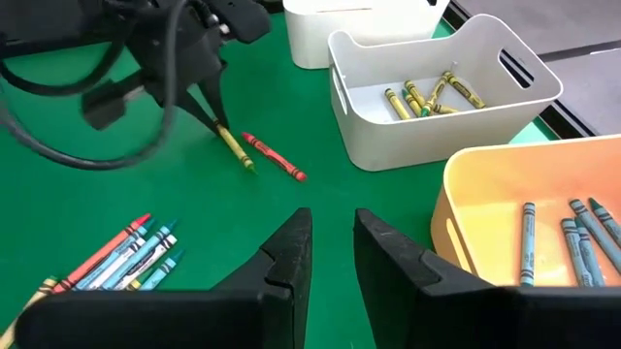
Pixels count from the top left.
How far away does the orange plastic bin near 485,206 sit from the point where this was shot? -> About 293 millimeters.
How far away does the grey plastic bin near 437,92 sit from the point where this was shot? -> About 373 millimeters.
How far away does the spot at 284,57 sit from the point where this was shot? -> About 433 millimeters.
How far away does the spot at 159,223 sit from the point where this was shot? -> About 293 millimeters.
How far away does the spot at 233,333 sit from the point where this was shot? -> About 37 millimeters.
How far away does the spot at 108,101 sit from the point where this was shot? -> About 255 millimeters.
